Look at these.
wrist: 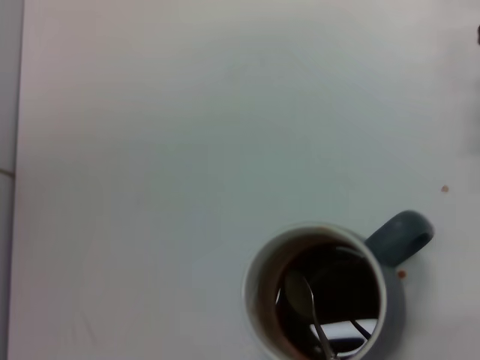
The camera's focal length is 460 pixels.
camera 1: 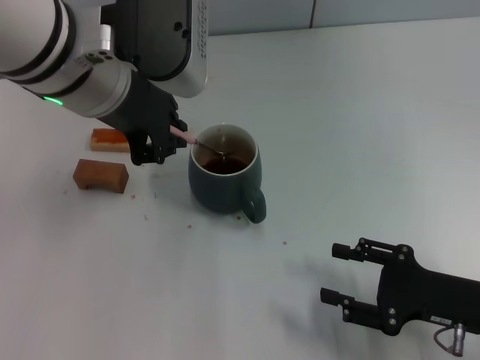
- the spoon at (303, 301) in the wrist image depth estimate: 32.3 cm
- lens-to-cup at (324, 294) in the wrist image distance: 32.2 cm
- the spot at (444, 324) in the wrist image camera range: 29.7 cm
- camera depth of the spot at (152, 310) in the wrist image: 37.7 cm
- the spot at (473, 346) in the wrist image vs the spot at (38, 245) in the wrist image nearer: The spot at (473, 346) in the wrist image
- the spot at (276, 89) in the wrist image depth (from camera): 39.1 cm
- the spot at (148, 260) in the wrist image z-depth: 39.1 cm
